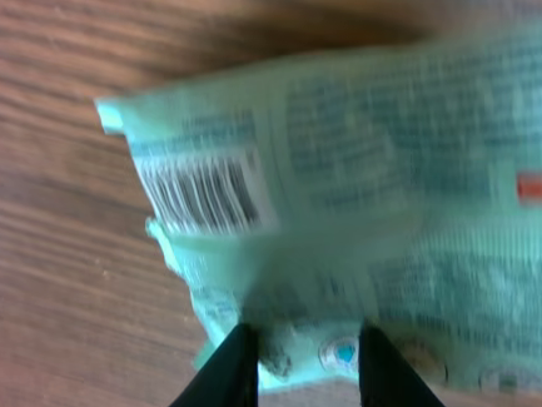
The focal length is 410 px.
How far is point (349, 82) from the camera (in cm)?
7.9
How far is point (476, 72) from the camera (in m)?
0.07
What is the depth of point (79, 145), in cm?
10.4
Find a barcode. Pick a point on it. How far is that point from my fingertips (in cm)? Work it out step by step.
Where the fingertips would meet: pixel (319, 347), depth ≈ 9.5 cm
Barcode: pixel (205, 194), depth ≈ 8.5 cm
Forward = object depth - fingertip depth = 8.5 - 9.5 = -1.0 cm
Right of the fingertips ≈ -2.4 cm
Down from the fingertips ≈ -3.6 cm
Distance = √(forward² + right² + down²) = √((-1.0)² + (-2.4)² + (-3.6)²) = 4.4 cm
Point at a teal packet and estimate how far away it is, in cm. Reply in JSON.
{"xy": [453, 189], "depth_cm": 8.1}
